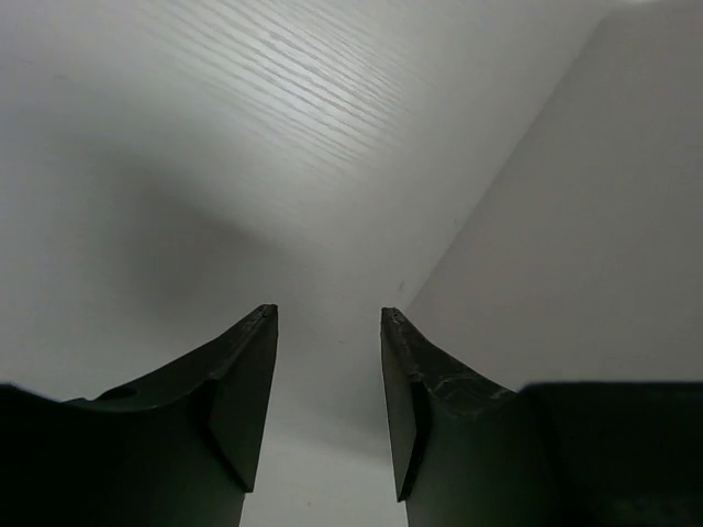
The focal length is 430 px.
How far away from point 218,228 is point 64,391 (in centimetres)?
13.0

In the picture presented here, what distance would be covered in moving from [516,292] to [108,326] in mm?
223

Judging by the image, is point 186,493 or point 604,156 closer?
point 186,493

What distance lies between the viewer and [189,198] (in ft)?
0.736

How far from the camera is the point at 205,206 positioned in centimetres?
22.8

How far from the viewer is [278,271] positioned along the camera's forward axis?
0.250m

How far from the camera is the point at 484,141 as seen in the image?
25.4 centimetres

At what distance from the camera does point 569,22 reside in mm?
243

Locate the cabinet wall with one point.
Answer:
(594,220)

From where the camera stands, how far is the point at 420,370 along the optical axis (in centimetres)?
9.0

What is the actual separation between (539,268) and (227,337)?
0.174 meters

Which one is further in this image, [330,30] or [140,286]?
[140,286]

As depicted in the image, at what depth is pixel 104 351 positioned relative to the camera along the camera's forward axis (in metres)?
0.241

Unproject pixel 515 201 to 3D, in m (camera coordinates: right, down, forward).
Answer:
(0.099, -0.038, 0.246)

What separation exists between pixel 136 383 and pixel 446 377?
0.197 ft

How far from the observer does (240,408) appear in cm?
10.6

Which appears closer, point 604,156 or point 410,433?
point 410,433

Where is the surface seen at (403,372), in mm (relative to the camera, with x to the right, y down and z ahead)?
(14, 25, 102)
